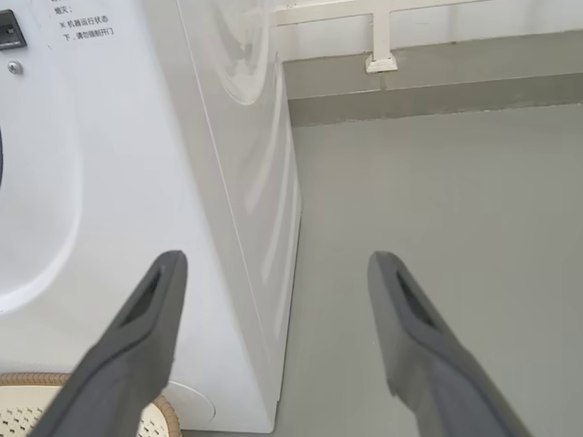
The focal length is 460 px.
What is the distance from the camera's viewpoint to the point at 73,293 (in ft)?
1.26

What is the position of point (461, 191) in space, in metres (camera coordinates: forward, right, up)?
(0.872, 0.313, 0.050)

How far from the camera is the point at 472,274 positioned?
70.5 centimetres

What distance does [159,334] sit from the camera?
85 millimetres

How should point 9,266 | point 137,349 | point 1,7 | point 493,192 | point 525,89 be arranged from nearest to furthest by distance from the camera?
point 137,349
point 1,7
point 9,266
point 493,192
point 525,89

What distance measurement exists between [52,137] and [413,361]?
307 millimetres

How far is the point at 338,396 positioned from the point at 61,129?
1.465 feet

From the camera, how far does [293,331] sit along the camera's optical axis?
0.66 meters

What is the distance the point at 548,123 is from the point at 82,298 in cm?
101.6

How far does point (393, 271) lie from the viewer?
103 mm

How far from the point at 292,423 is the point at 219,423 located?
9.3 cm

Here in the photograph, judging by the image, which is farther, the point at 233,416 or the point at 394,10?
the point at 394,10

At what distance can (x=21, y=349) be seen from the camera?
448mm

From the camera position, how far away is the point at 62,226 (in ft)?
1.15

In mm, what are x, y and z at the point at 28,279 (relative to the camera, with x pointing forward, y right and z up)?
(400, -240, -56)

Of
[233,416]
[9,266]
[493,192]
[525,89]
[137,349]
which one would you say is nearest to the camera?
[137,349]

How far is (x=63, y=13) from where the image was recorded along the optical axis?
0.24 meters

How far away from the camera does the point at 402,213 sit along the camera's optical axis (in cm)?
84.1

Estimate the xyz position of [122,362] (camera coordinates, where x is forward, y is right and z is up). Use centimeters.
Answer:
(7.5, -2.9, -2.5)

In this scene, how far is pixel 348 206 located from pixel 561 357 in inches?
16.76

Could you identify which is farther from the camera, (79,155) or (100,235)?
(100,235)

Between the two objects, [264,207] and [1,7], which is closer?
[1,7]

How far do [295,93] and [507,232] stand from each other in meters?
0.63
